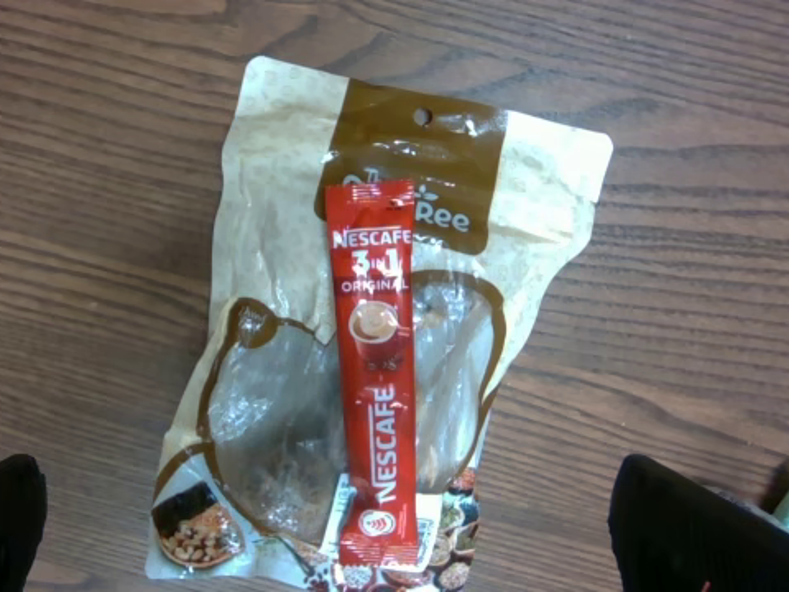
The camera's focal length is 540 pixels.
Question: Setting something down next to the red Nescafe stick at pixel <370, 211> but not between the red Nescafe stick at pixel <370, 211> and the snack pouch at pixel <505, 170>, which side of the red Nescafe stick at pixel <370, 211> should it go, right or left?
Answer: Left

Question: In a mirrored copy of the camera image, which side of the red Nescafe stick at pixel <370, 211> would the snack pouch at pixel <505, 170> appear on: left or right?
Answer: Left

